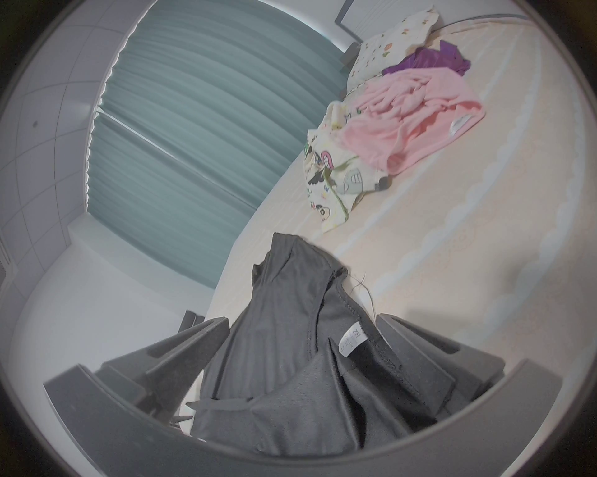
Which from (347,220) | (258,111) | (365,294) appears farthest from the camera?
(258,111)

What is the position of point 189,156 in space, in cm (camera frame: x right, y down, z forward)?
(-106.4, -80.4, 128.5)

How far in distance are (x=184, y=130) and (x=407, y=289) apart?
6.136 ft

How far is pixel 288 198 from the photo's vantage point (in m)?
0.583

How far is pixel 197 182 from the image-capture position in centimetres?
146.3

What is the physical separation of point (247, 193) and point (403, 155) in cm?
158.6

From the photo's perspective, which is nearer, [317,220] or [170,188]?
[317,220]

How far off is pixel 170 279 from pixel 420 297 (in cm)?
280.9

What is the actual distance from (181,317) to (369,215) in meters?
2.573

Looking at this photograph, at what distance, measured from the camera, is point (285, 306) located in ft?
0.766

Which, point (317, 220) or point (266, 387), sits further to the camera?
point (317, 220)

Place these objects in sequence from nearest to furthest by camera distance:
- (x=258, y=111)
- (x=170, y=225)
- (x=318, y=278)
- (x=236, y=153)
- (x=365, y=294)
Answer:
1. (x=365, y=294)
2. (x=318, y=278)
3. (x=258, y=111)
4. (x=236, y=153)
5. (x=170, y=225)

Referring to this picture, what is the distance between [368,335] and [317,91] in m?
1.682

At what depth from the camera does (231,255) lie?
3.961 ft

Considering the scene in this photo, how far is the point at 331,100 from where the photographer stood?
1.144 metres

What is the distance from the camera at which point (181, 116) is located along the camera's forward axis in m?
1.059

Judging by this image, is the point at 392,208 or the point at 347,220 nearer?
the point at 392,208

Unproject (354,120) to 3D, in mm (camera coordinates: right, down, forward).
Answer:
(90, -190, 216)

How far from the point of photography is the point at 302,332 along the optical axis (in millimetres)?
176

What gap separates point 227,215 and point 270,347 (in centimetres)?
173.8

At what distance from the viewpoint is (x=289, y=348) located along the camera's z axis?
0.175 metres

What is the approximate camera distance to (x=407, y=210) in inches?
5.89

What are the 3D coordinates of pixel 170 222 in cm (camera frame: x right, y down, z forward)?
(-155.8, -19.8, 165.1)
